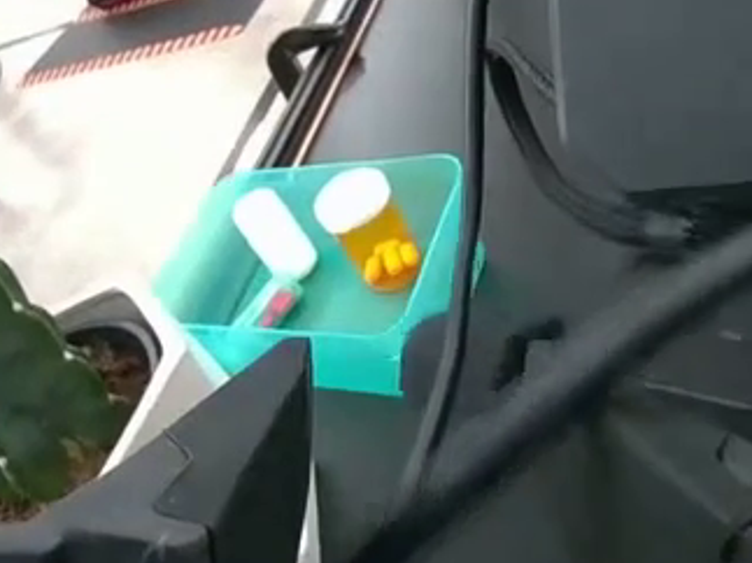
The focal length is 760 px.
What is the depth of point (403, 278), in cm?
47.6
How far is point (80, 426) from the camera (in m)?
0.30
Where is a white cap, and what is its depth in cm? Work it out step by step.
Position in the image: (355, 196)
Endpoints: (318, 216), (387, 181)
Apparent size = √((387 - 318)² + (216 - 181)²) = 77 px
Physical size ≈ 4.7 cm
Depth = focal length × physical size / apparent size = 760 × 4.7 / 77 = 46.4 cm
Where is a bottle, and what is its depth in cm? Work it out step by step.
Position in the image: (271, 231)
Endpoints: (245, 193), (304, 277)
Apparent size = √((304 - 245)² + (277 - 193)²) = 103 px
Physical size ≈ 7.0 cm
Depth = focal length × physical size / apparent size = 760 × 7.0 / 103 = 51.7 cm
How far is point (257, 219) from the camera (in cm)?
50.6
